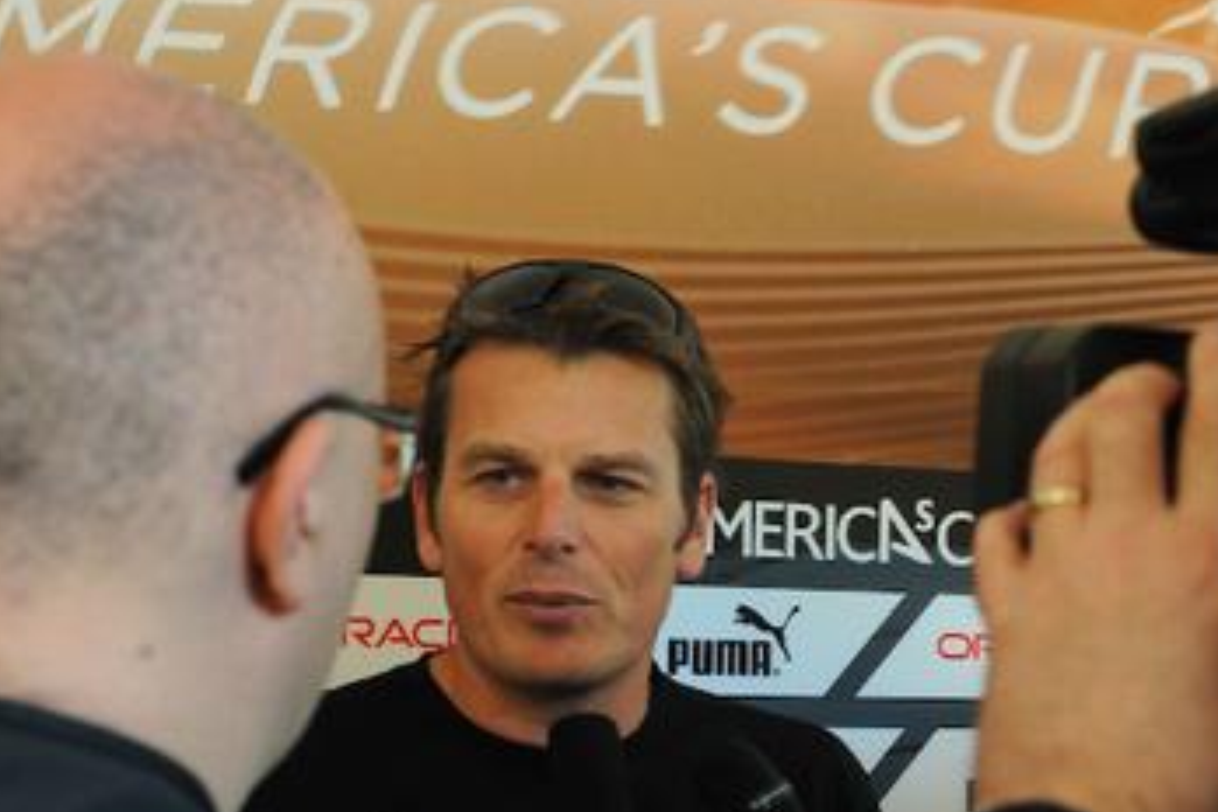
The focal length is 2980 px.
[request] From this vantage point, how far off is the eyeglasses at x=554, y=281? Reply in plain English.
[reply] The picture puts the eyeglasses at x=554, y=281 at a depth of 1.73 m.
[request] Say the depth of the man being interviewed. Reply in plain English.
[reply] From the viewpoint of this photo, the man being interviewed is 1.68 m away.
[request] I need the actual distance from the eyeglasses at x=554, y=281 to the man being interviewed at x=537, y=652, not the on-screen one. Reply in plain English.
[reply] The actual distance between the eyeglasses at x=554, y=281 and the man being interviewed at x=537, y=652 is close to 0.22 m.
